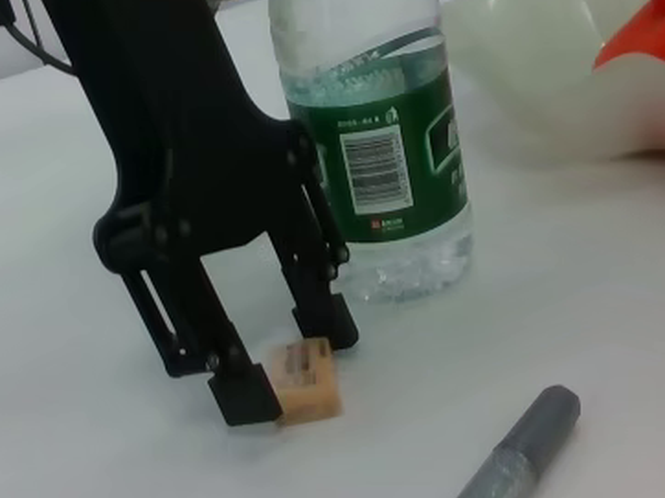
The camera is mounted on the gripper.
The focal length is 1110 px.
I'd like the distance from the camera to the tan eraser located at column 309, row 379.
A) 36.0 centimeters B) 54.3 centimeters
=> A
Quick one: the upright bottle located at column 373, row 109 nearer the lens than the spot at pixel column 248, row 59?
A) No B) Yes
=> B
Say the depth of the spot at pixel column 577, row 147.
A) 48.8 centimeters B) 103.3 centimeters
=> A
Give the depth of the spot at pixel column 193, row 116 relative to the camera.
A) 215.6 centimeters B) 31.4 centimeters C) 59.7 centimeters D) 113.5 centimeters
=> B
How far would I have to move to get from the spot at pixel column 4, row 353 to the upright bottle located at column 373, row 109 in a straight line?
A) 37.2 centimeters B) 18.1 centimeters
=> B
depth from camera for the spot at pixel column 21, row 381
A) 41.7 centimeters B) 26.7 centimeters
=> A
